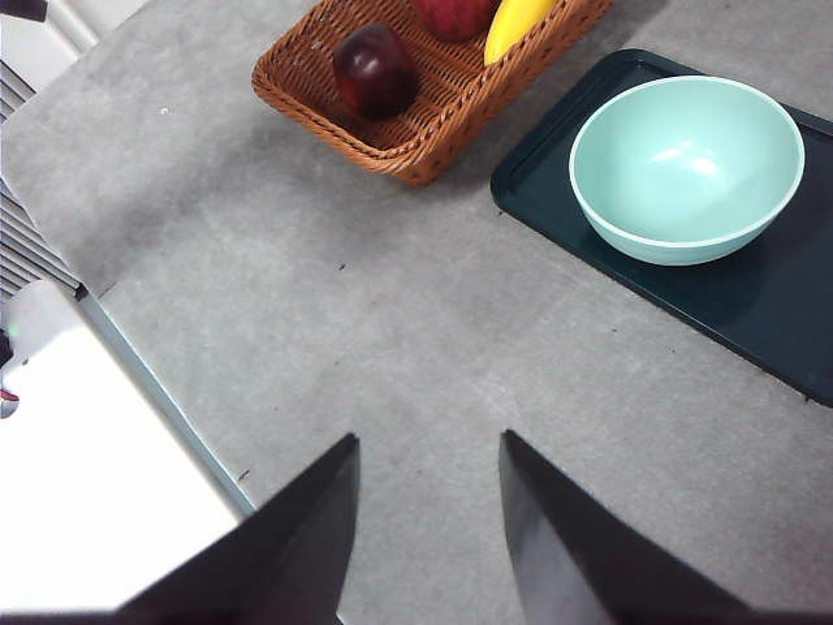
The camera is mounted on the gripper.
Tell me if the gripper is on the right or left side of the yellow banana as shown in the photo.
left
Looking from the gripper camera, is the tray at (762, 300) or the bowl at (686, 163) the one farther from the fingertips?
the bowl
Seen in the photo, is the basket at (409, 146) positioned left or right of the bowl at (686, 163)?
left
To be placed on the yellow banana, does the tray at (762, 300) have to go down or up in the frame?
up
The tray at (762, 300) is the goal: which vertical direction on screen gets the basket at (409, 146) there?
down
